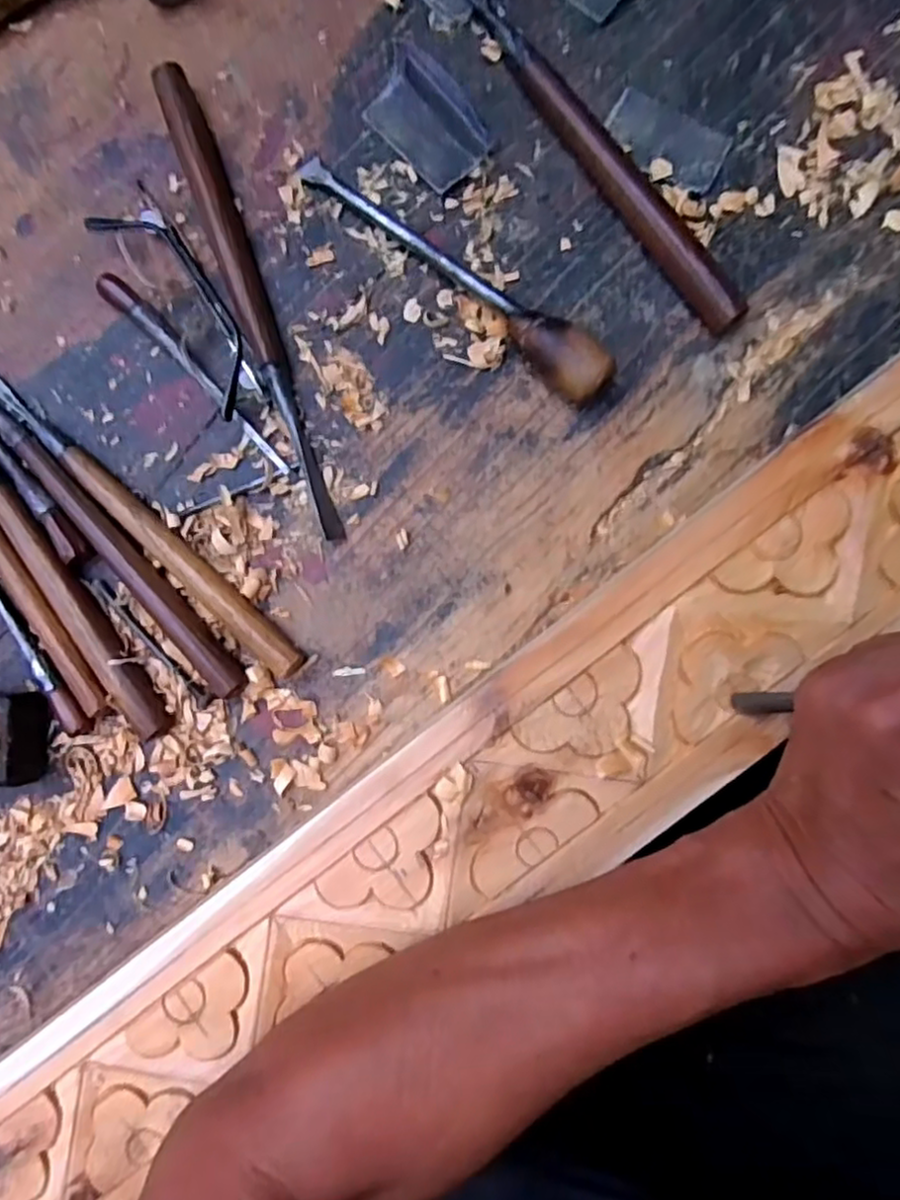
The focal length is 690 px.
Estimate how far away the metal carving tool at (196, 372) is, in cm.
35.1
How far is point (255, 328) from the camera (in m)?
0.34
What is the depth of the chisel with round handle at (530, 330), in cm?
33.3
